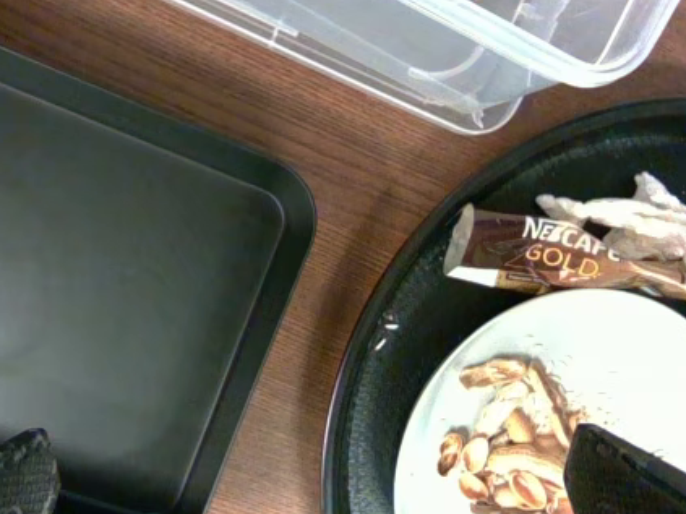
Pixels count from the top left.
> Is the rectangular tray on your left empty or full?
The rectangular tray looks empty.
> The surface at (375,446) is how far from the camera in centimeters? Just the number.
25.9
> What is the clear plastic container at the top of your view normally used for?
It is normally used for storing food or other small items.
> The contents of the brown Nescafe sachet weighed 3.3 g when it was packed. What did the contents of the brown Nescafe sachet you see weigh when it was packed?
The contents weighed 3.3 g when it was packed.
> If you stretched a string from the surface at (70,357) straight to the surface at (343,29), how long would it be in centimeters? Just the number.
19.8
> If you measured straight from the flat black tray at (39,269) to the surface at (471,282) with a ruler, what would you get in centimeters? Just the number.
20.5
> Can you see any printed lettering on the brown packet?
Yes, there is lettering.
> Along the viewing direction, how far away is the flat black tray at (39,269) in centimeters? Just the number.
23.1
